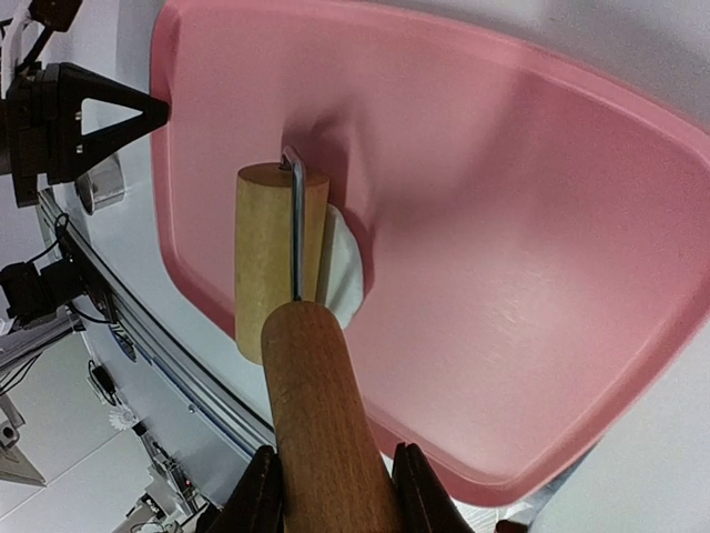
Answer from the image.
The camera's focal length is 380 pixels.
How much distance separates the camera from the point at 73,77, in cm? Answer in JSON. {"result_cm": 15.7}
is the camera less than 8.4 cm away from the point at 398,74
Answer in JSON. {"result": false}
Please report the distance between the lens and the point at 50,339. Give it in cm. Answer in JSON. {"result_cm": 64.1}
